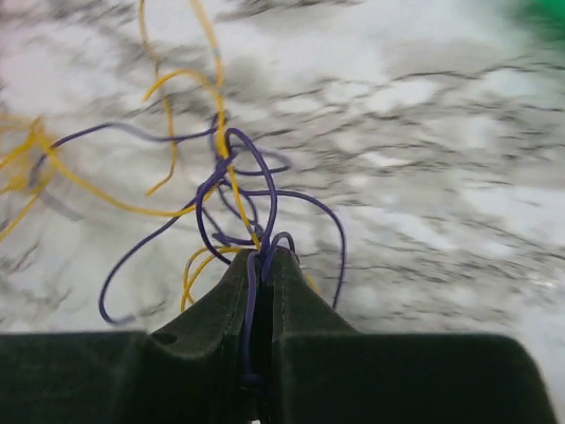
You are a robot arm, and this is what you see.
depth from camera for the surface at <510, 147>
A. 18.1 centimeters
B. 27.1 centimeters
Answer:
A
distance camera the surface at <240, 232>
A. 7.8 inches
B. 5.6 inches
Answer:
A
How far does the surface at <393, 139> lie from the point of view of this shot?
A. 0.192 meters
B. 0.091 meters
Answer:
A
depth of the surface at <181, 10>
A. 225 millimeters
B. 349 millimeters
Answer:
A
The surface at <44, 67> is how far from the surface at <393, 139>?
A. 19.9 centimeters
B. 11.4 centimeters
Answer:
A
